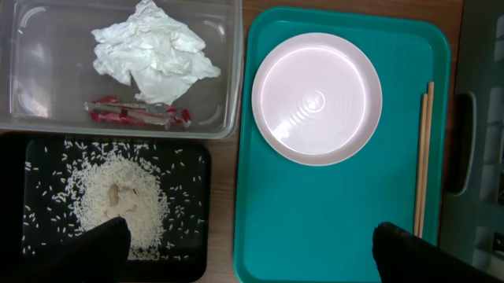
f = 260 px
Question: Sideways and up-down adjustment to point the claw at the black tray near (172, 270), in millimetres? No need to be exact. Number only. Count left and down as positive.
Answer: [116, 254]

Question: Is the arm lined up on the white plate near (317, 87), give or take 50 millimetres?
Answer: no

Question: teleop check: sideways distance from claw to the large teal tray near (312, 209), in millimetres? No need to be exact. Number only. Positive means left.
Answer: -89

